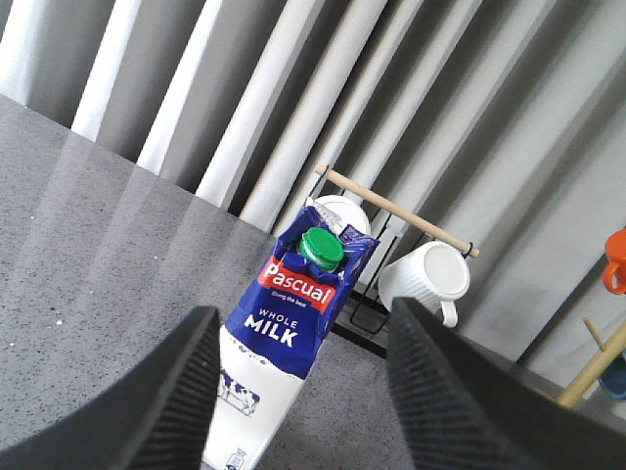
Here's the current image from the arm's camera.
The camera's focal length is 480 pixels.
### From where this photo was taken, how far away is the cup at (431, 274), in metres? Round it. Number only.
0.58

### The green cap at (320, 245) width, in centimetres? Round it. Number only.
3

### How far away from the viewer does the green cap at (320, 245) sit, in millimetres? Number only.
323

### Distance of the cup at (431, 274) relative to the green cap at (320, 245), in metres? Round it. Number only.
0.30

